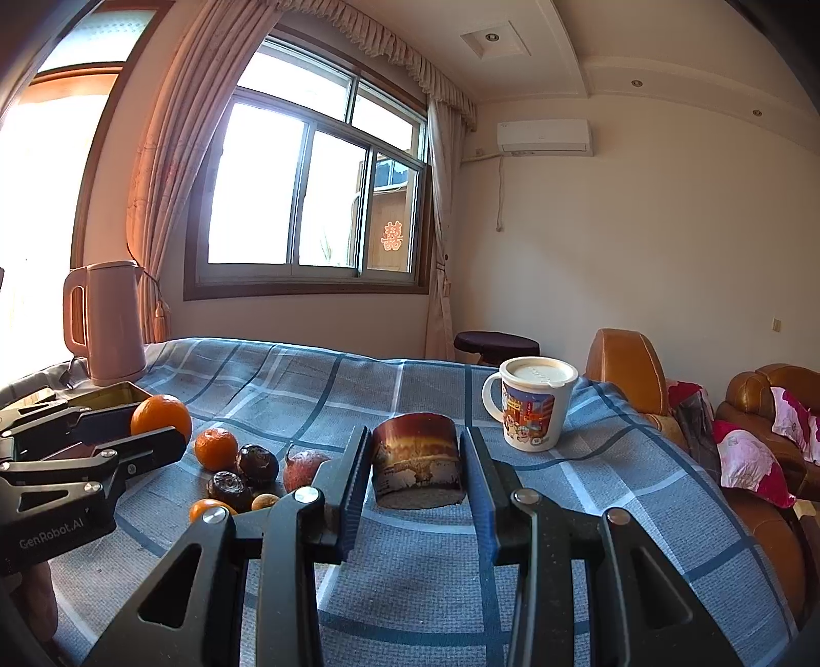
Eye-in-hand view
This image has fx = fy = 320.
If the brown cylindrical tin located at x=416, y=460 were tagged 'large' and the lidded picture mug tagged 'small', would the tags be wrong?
Yes.
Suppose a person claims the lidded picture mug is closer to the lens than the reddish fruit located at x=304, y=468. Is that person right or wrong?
Wrong.
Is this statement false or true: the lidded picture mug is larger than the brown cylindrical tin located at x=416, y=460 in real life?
True.
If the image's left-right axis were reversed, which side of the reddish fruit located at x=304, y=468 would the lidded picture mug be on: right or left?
Left.
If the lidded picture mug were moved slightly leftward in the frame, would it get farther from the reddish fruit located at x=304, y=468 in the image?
No.
